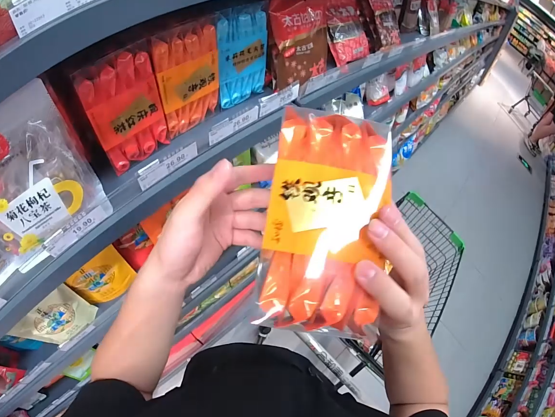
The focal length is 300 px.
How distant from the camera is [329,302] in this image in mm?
212

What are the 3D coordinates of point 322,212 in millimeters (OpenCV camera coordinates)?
(35, 3, 230)

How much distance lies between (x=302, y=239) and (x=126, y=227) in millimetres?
291

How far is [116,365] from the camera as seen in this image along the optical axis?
0.298 meters

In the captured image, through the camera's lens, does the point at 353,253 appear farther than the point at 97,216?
No

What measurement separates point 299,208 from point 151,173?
24.8cm

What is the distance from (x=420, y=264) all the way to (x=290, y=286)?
0.106m

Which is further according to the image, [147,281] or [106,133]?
[106,133]

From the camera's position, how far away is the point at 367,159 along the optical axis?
253mm

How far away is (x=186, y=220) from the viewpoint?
9.81 inches

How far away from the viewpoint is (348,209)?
0.232m

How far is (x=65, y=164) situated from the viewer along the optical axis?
286 millimetres

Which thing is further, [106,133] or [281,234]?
[106,133]

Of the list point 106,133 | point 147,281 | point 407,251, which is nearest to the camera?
point 407,251

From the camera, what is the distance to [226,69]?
0.429 metres

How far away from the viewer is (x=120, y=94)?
1.029 ft

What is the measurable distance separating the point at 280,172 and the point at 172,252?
0.123m

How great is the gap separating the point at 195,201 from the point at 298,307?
123mm

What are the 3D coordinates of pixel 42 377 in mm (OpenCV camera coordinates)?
(-524, 368, 420)

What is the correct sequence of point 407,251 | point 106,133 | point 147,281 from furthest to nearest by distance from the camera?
point 106,133
point 147,281
point 407,251

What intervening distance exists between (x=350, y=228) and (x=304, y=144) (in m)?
0.081

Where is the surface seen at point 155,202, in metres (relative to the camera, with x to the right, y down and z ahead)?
(-0.182, -0.012, 0.417)

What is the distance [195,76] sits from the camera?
38.7 centimetres
